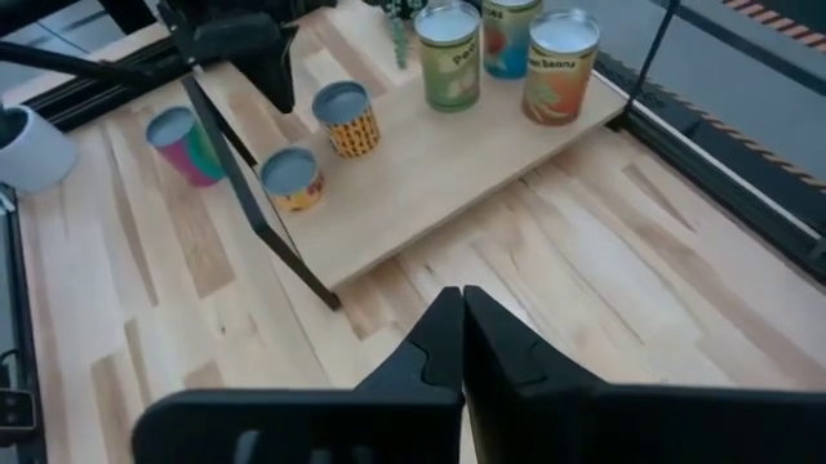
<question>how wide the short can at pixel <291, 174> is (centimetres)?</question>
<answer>6.0</answer>
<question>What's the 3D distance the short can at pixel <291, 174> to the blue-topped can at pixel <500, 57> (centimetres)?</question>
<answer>27.7</answer>
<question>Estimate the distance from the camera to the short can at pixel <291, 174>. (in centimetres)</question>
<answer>45.2</answer>
